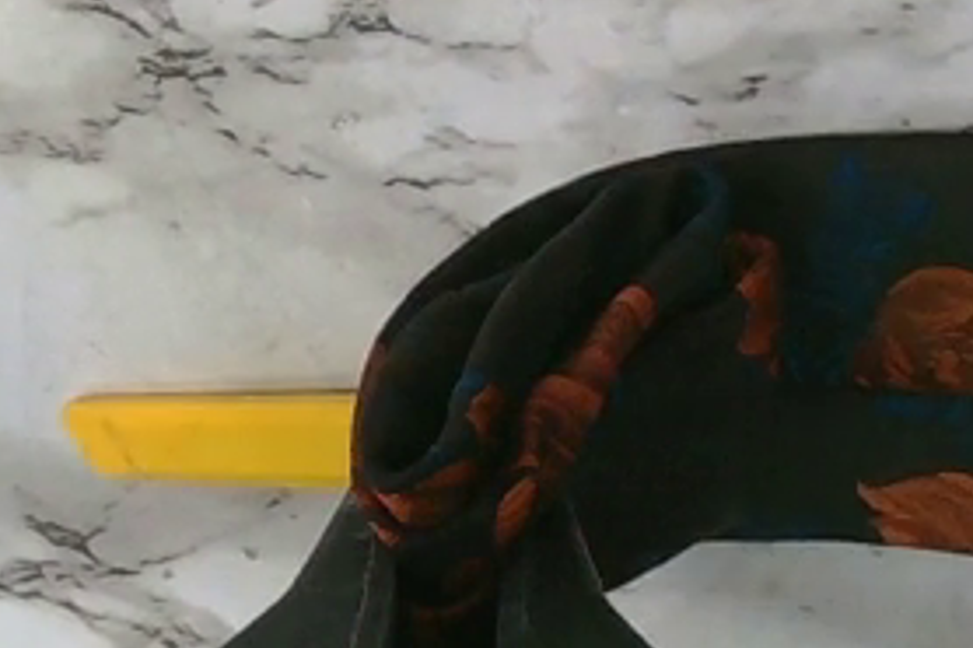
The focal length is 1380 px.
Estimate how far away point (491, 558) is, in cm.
12.1
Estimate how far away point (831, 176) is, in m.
0.16
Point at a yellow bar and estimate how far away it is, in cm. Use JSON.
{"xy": [274, 439], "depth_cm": 20.7}
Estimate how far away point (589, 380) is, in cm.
13.4
